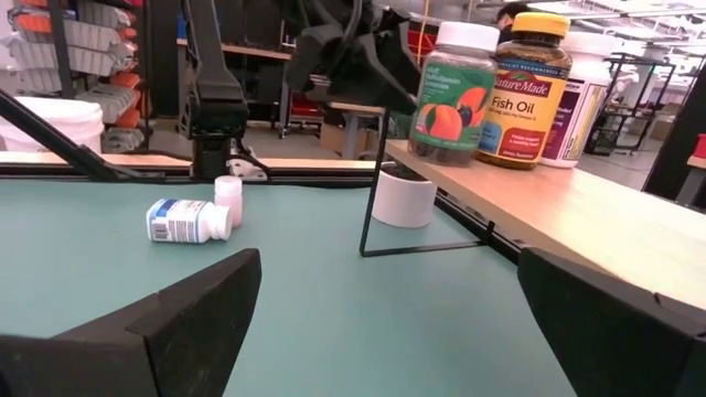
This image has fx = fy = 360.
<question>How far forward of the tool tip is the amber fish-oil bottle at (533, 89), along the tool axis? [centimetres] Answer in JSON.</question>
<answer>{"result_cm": 22.7}</answer>
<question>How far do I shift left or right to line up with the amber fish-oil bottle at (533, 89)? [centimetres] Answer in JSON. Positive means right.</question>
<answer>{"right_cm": 14.4}</answer>
